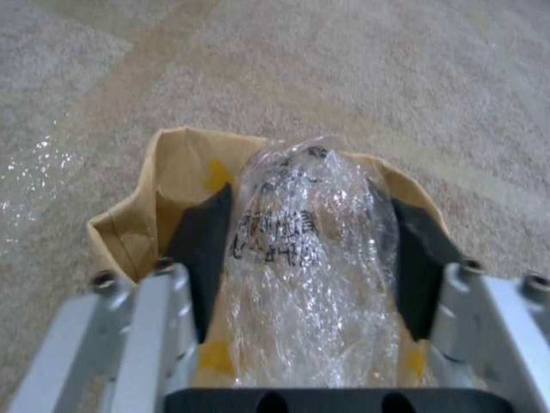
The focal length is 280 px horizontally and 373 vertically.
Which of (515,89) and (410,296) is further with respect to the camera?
(515,89)

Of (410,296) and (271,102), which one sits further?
(271,102)

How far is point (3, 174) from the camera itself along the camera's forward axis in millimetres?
203

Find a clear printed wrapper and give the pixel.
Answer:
(310, 253)

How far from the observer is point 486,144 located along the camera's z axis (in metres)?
0.355

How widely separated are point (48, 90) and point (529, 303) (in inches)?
13.57

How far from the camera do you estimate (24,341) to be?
0.498 feet

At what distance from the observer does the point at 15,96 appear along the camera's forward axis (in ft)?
0.800

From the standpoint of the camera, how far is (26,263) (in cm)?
17.3

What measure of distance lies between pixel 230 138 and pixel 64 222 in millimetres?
133

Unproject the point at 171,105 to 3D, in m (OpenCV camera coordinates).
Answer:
(-0.105, -0.076, 0.280)

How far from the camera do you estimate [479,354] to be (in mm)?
69

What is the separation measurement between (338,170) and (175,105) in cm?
21.8

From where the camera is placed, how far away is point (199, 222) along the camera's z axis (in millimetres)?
93

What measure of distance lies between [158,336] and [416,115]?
374mm

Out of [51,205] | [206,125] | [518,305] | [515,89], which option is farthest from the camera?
[515,89]

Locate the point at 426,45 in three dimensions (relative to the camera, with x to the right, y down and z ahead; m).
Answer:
(0.276, -0.223, 0.511)

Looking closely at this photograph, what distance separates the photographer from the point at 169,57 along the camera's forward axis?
320 millimetres
